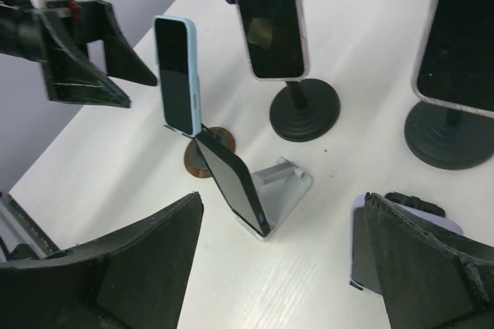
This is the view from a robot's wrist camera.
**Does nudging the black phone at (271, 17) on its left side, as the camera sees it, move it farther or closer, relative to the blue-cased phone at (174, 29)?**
farther

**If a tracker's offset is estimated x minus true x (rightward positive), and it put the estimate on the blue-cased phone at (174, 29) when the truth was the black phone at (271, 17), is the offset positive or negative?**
negative

